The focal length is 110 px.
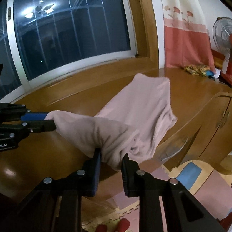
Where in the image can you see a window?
[55, 41]

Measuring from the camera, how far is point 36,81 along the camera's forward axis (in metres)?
0.439

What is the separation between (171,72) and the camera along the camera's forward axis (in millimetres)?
610

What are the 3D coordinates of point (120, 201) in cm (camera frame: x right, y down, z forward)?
(5.4, 70.4, 71.6)

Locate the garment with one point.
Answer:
(144, 110)

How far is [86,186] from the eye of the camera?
6.4cm

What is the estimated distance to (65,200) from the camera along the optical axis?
0.045 meters

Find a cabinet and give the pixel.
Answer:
(224, 121)

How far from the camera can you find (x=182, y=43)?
0.580 m

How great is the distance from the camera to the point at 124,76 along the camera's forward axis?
1.843 feet

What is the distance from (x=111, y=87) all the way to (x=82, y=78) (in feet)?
0.457

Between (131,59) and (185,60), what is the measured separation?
0.480m

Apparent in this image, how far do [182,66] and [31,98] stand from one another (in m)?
0.994

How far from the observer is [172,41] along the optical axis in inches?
23.56

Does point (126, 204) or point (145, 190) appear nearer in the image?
point (145, 190)

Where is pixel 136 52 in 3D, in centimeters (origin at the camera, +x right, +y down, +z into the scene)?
(14.1, -42.7, 63.6)

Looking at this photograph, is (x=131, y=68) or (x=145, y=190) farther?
(x=131, y=68)

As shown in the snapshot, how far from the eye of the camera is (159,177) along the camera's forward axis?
84.2 centimetres

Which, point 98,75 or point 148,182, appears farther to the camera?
point 98,75

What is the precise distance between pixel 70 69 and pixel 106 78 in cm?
20.3
